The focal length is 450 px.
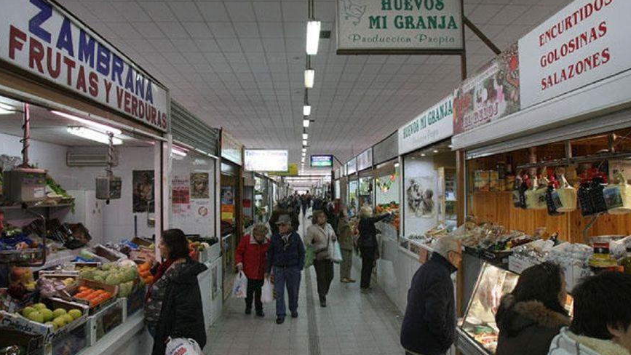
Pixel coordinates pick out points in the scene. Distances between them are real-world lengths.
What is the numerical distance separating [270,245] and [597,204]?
456 cm

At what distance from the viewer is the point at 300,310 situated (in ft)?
23.4

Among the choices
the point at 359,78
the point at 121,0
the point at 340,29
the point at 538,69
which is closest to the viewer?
the point at 538,69

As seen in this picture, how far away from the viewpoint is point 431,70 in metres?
9.68

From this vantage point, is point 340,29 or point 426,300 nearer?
point 426,300

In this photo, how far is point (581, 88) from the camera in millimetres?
2392

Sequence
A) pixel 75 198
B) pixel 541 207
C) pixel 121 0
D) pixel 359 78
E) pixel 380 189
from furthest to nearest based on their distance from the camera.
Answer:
pixel 380 189, pixel 359 78, pixel 75 198, pixel 121 0, pixel 541 207

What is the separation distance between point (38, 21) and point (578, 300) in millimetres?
2889

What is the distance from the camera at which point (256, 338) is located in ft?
18.9

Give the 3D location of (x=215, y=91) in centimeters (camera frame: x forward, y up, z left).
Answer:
(1133, 218, 252)

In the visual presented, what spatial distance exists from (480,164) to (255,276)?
3.63 meters

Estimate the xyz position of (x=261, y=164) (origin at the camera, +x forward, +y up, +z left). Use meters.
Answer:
(14.01, 0.40, 1.68)

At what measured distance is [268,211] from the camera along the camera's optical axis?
19.7m

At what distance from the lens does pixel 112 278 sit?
375 centimetres

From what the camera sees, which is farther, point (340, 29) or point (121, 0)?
point (121, 0)

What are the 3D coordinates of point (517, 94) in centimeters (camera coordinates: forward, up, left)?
(314, 58, -142)

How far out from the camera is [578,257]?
2658mm

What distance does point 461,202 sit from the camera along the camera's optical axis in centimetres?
440

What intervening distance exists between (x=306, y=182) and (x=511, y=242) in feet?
202

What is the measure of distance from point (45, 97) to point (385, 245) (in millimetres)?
6910

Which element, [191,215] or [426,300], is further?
[191,215]

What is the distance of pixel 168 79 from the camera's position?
10317 millimetres

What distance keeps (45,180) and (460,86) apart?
11.7ft
